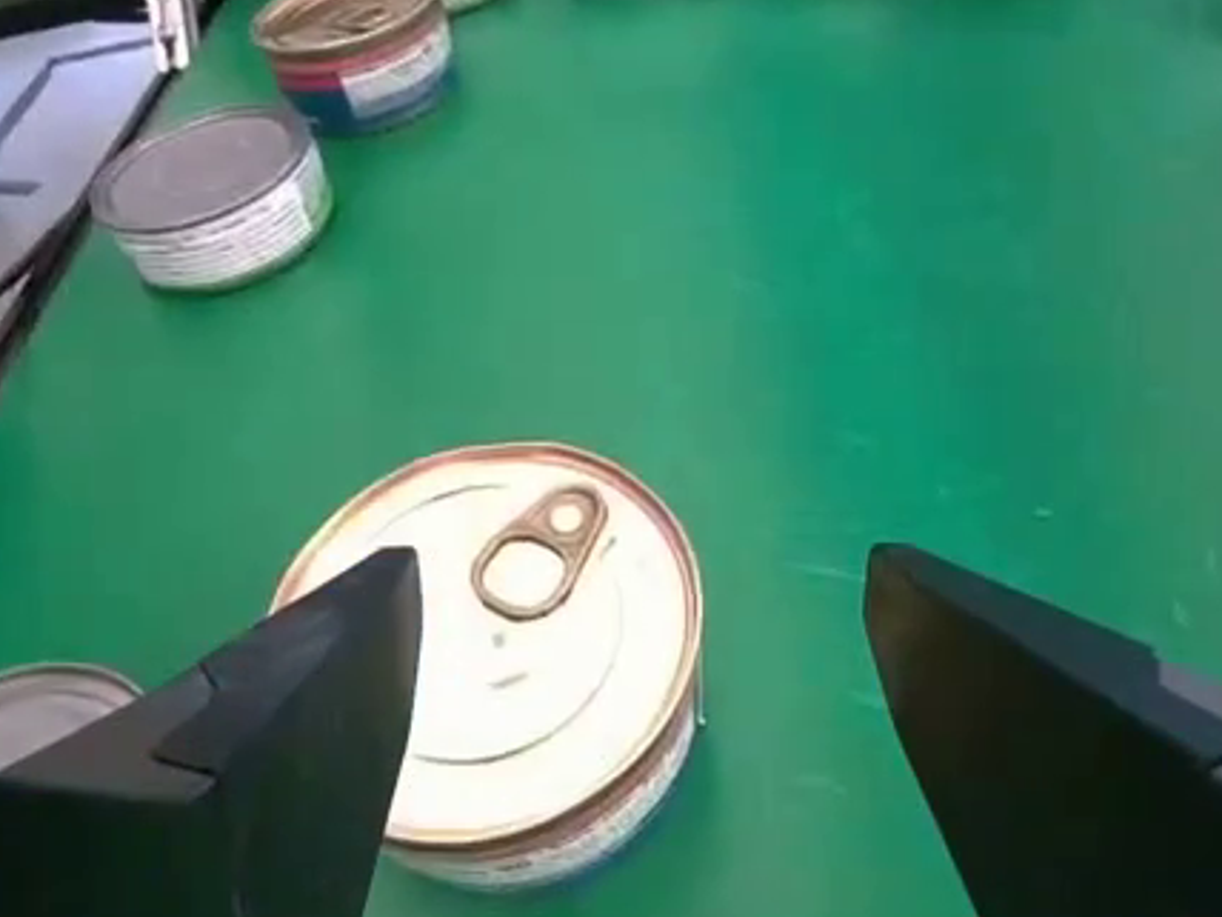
The distance from the camera to the silver-lidded tin near (212, 195) is thirty-four centimetres.
The breadth of the silver-lidded tin near (212, 195) is about eight centimetres.
